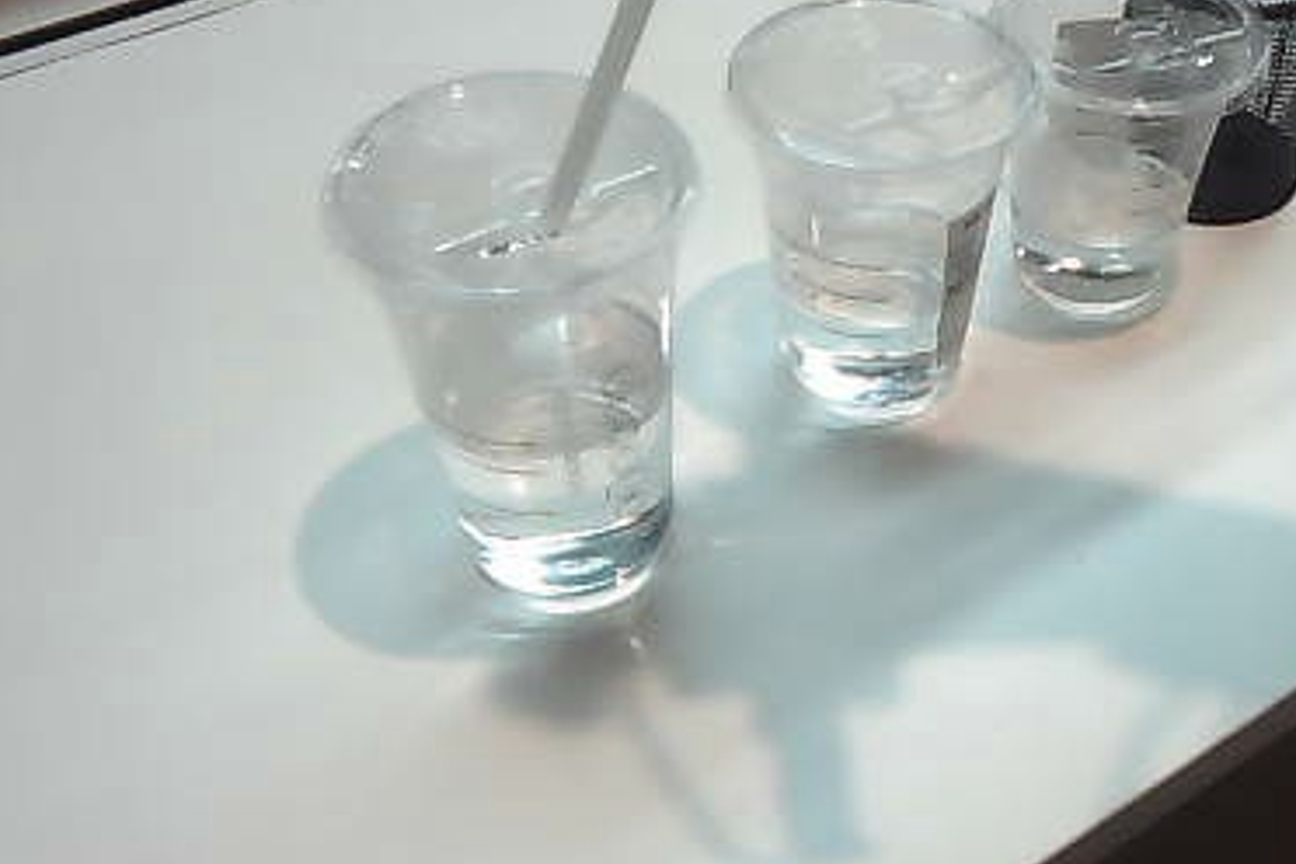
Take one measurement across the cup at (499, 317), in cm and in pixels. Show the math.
True size ≈ 15.3 cm
Endpoints: (481, 567), (518, 74)
Size in pixels = sqrt((518 - 481)^2 + (567 - 74)^2) = 494 px
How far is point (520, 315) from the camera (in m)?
0.395
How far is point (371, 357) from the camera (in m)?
0.577
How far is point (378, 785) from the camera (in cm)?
45.6
